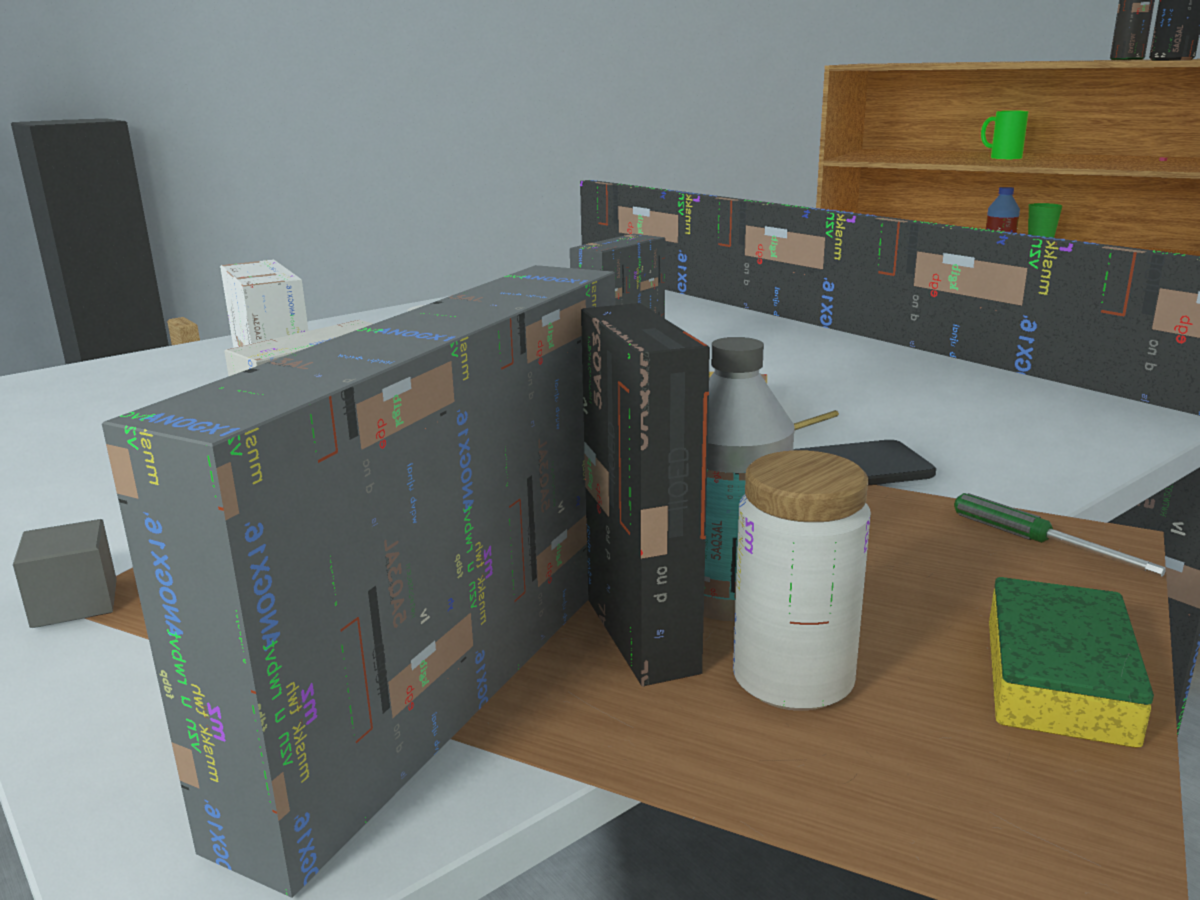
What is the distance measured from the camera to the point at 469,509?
1.576 feet

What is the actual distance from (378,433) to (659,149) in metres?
3.221

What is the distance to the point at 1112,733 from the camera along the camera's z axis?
0.481 metres

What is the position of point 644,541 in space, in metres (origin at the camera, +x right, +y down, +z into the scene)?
(0.023, 0.047, 0.503)

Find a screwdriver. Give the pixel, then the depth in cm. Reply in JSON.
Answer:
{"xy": [1037, 529], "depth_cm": 67.7}

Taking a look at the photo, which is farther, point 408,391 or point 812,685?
point 812,685

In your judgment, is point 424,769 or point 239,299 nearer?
point 424,769

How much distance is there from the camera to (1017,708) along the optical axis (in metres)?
0.492

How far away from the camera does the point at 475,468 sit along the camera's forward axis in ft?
1.574

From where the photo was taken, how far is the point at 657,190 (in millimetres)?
1419

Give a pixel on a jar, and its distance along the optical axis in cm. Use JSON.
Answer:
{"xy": [800, 578], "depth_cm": 47.9}

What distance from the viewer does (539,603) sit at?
562mm

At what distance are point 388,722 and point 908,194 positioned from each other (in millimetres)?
2293

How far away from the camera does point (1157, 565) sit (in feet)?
2.060

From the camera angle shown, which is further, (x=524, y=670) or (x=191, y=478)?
(x=524, y=670)

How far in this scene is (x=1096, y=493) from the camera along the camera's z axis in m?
0.763

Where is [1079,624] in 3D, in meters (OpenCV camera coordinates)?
(0.257, 0.094, 0.528)

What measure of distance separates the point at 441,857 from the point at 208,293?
10.190 ft

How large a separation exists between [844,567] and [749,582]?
0.048 meters
